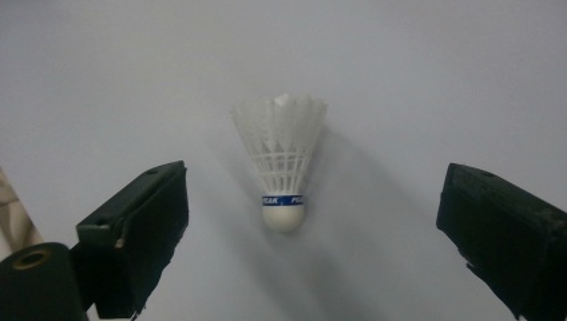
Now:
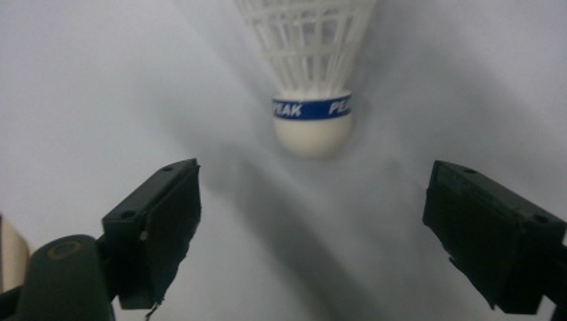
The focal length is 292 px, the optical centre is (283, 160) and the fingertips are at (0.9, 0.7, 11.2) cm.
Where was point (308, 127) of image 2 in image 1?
[281, 209]
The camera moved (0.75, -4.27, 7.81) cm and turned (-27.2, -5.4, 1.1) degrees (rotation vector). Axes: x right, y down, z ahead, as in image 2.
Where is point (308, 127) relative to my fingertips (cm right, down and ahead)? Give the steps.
Match in image 1: (281, 209)
Lens distortion: small
With the camera's turn undone = (281, 209) rotated by (27.2, 5.4, -1.1) degrees = (309, 67)
Parallax in y = 67 - 127 = -60 px
Pixels from centre = 67 - 160 = -93 px
Depth = (focal length * move down - pixels from centre * move ahead) / parallax = (292 * (-4.27) - (-93) * 7.81) / (-60) = (-1246.84 - (-726.33)) / (-60) = -520.51 / (-60) = 8.7 cm
Right of the camera = (x - centre x) * depth / focal length = (308 - 283) * 8.7 / 292 = 0.7 cm
Down from the camera = (y - centre y) * depth / focal length = (127 - 160) * 8.7 / 292 = -1.0 cm
From the fingertips = (right, down, depth) - fingertips = (0.7, -1.0, 8.7) - (0.9, 0.7, 11.2) = (-0.2, -1.7, -2.5) cm
Between the fingers? no
